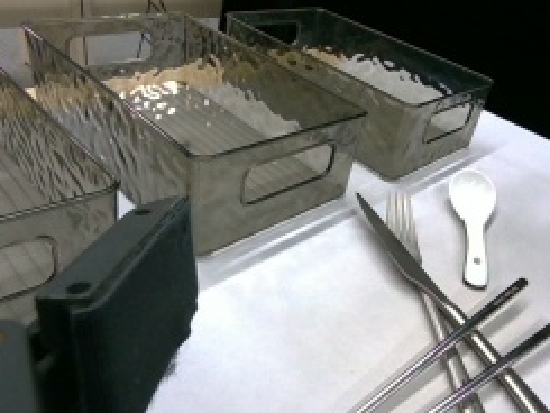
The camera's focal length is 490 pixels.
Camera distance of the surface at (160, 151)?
30.8 cm
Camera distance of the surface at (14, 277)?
29.5 cm
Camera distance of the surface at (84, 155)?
27.7 cm
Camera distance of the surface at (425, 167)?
46.6 cm
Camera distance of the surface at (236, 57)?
46.9 cm
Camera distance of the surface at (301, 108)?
41.9 cm
